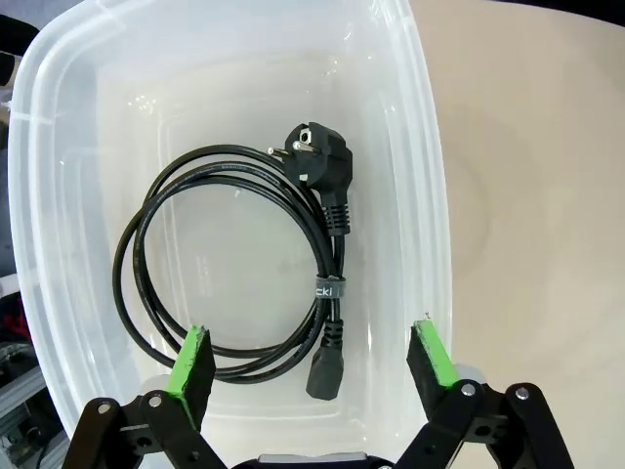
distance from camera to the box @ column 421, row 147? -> 133 mm
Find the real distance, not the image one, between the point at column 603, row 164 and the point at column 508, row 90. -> 110 mm
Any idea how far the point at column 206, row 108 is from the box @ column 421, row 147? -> 167 mm
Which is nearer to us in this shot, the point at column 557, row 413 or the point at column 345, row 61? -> The point at column 345, row 61
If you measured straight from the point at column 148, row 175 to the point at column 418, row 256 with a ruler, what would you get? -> 201 mm
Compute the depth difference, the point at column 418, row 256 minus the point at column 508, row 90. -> -82 mm
